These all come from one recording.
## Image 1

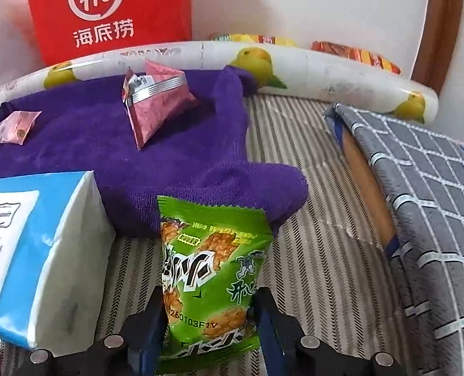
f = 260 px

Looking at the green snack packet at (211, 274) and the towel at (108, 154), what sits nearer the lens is the green snack packet.
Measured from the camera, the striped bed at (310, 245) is 15.8 cm away.
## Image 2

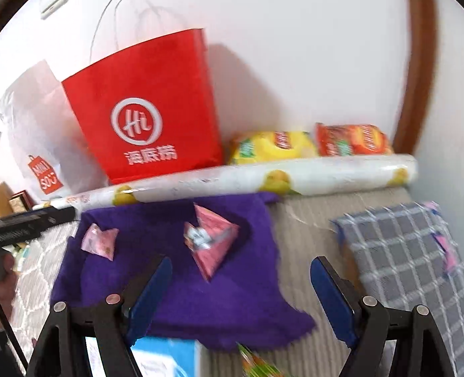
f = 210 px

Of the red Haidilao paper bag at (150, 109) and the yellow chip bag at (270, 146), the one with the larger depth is the yellow chip bag.
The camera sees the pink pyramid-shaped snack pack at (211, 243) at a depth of 23.4 cm.
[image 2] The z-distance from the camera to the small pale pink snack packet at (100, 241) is 27.9 cm.
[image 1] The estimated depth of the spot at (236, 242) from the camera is 8.4 cm.
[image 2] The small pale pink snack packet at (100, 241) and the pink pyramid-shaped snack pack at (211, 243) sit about 20.0 cm from each other.
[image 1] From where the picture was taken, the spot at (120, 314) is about 11.6 cm away.
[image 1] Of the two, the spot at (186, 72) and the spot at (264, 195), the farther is the spot at (186, 72).
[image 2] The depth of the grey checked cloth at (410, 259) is 18.6 cm.
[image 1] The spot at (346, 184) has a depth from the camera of 20.4 cm.
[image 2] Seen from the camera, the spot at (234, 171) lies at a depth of 30.1 cm.
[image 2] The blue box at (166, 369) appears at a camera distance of 12.1 cm.
